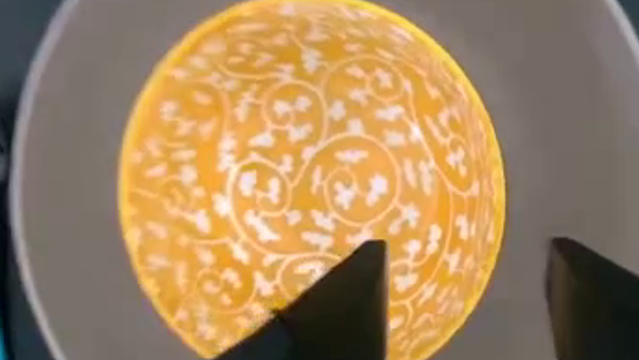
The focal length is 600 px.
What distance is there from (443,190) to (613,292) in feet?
0.328

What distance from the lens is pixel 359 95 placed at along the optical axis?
18.4 cm

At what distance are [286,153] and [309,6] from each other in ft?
0.151

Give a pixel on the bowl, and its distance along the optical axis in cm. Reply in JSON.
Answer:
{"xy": [312, 177], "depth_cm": 19.3}

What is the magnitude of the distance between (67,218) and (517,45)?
0.169 metres

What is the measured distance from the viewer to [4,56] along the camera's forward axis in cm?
28.1

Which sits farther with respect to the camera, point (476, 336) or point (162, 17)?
point (162, 17)

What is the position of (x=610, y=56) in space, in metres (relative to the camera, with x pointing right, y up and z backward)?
(0.082, 0.035, -0.159)

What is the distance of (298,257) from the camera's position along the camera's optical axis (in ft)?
0.638

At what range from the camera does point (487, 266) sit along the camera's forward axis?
0.168 metres

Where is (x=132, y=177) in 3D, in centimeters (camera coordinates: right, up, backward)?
(-5.7, 0.1, -19.9)

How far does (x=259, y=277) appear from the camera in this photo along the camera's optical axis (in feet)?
0.648

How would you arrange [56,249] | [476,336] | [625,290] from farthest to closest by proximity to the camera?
[56,249]
[476,336]
[625,290]

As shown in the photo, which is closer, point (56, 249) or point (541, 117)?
point (541, 117)

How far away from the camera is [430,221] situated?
178 mm

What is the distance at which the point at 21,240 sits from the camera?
221 millimetres

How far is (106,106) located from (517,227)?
15.9cm

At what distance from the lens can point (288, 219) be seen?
0.195 meters
